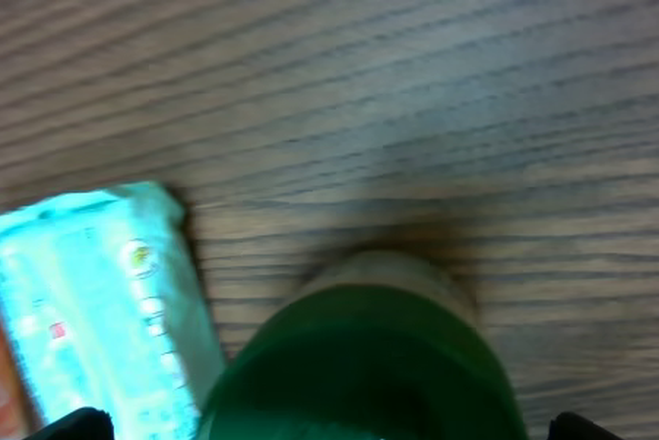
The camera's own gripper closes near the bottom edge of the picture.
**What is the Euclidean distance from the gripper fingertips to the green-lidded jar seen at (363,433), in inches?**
I estimate 0.5 inches.

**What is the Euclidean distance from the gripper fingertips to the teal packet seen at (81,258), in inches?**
I estimate 4.1 inches.

